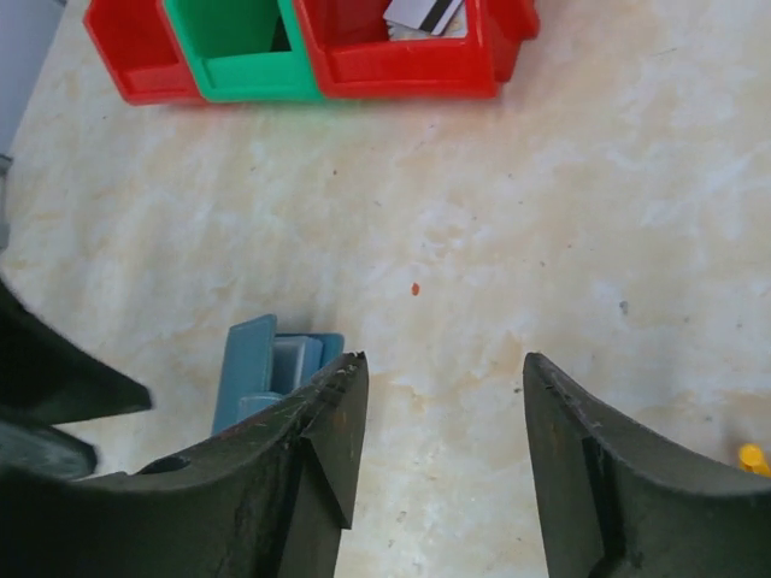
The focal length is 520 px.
fingertips to the red plastic bin @ (x=368, y=66) along approach axis ... 20.4cm
the red plastic bin @ (x=368, y=66) left/right of gripper ... Left
